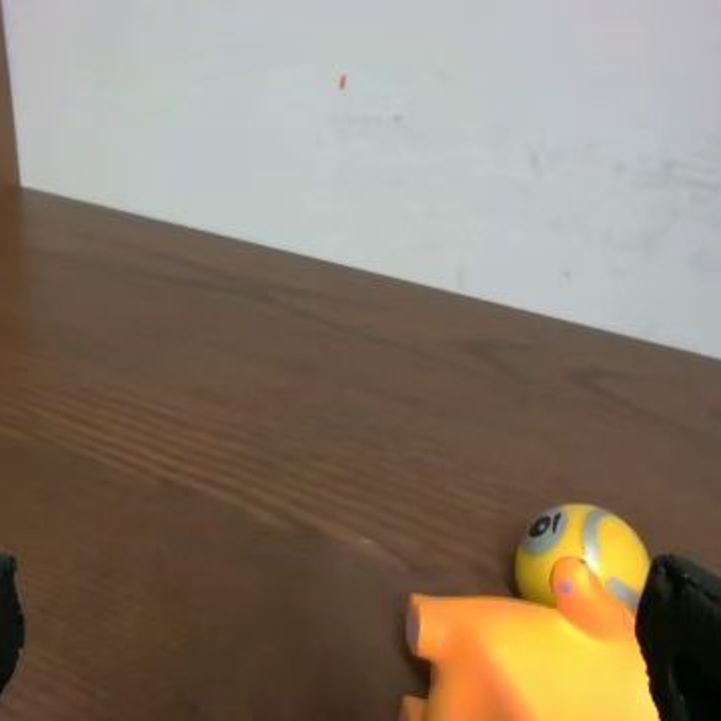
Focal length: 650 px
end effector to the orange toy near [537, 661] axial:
3 inches
